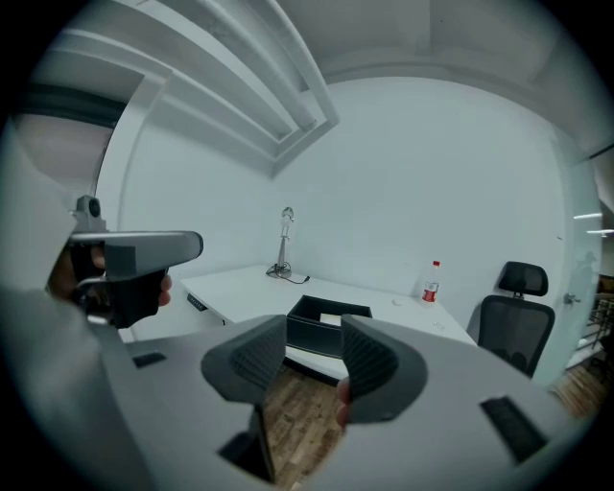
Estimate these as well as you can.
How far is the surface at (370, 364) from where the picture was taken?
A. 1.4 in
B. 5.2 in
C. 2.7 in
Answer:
C
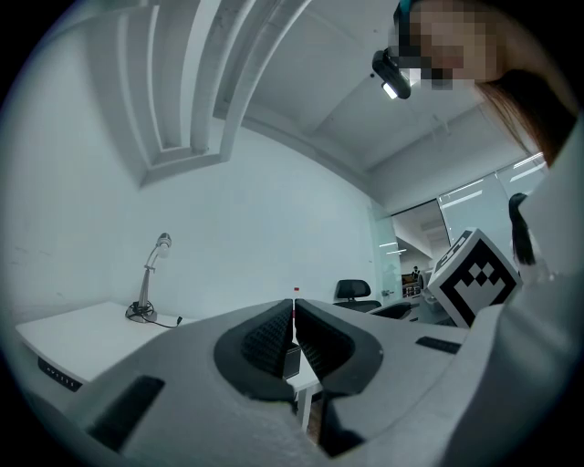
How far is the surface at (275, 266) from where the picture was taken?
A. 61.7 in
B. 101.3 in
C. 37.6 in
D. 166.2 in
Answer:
C
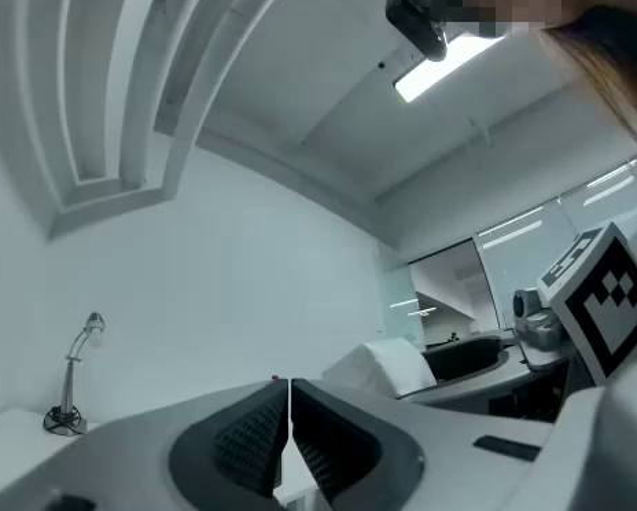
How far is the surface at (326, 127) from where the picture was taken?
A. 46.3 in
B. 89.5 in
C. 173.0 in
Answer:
B
